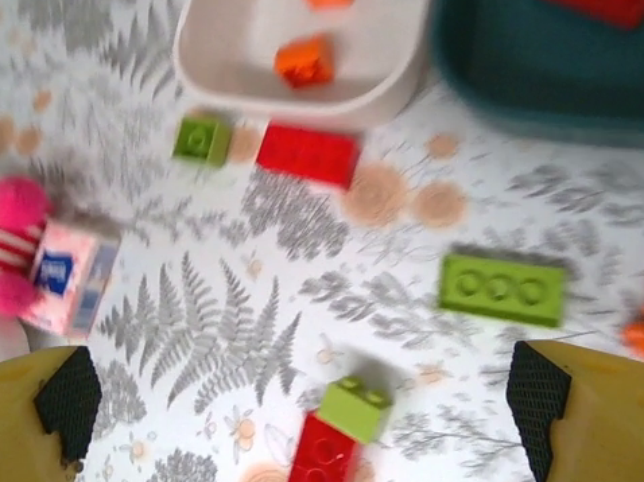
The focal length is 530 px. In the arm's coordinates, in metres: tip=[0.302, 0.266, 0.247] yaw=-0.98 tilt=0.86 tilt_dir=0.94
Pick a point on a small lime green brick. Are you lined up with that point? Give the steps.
Small lime green brick: at (202, 142)
Spot straight below the gripper: (453, 363)
Gap right in the image ≈ -0.154 m
Gap up in the image ≈ 0.150 m
Image right, in the arm's axes = (cos(yaw), sin(yaw)) = (cos(-0.98), sin(-0.98)) = (0.557, -0.830)
Image up, in the arm's axes = (-sin(yaw), cos(yaw)) = (0.830, 0.557)
Move = gap right * image right + gap up * image up = -0.154 * (0.557, -0.830) + 0.150 * (0.830, 0.557) = (0.039, 0.211) m
Target = tip + move = (0.302, 0.266) + (0.039, 0.211) = (0.341, 0.477) m
Length of the move = sqrt(0.039^2 + 0.211^2) = 0.215 m
Lined up (within 0.02 m)? 0.215 >= 0.02, so no
